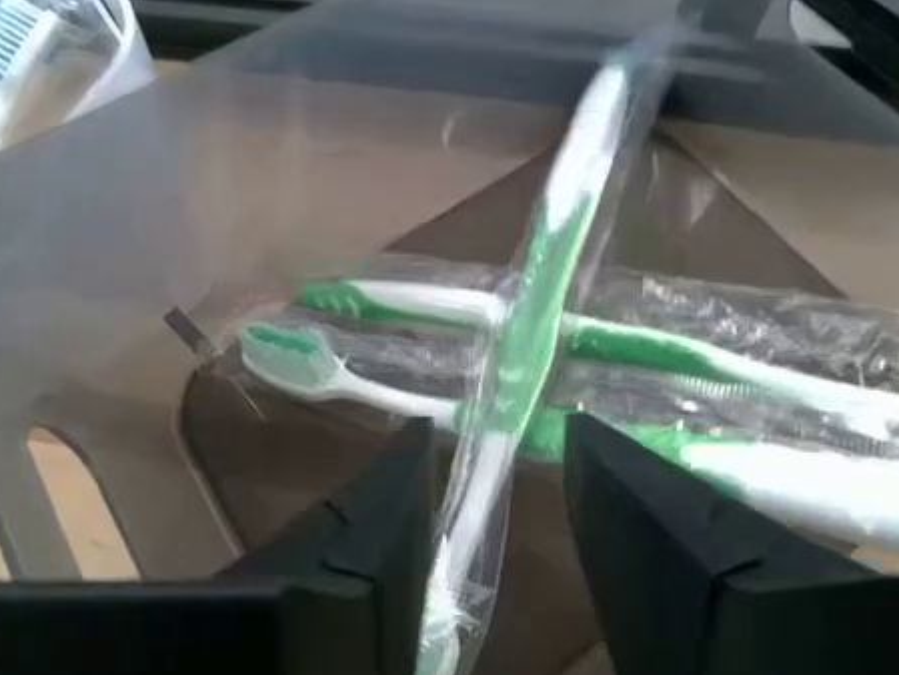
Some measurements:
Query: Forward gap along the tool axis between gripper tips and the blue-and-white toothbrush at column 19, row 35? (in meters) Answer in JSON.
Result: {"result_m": 0.118}
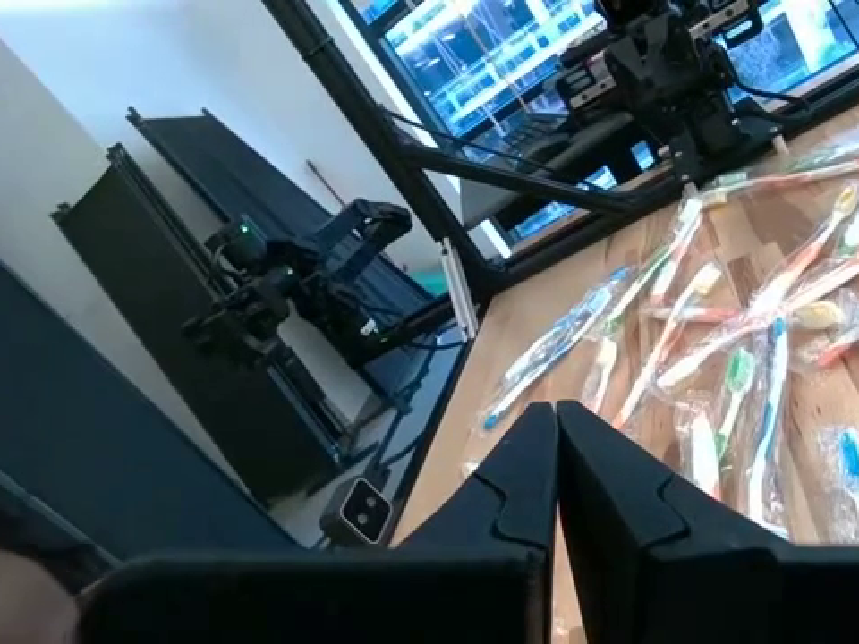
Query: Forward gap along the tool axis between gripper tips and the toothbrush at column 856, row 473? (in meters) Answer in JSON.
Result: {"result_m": 0.143}
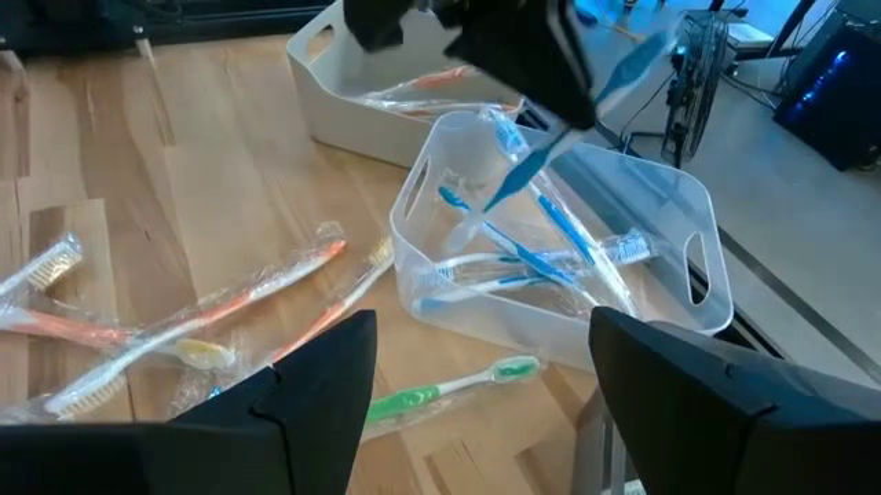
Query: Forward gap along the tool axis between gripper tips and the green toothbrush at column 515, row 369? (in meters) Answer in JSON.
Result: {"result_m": 0.146}
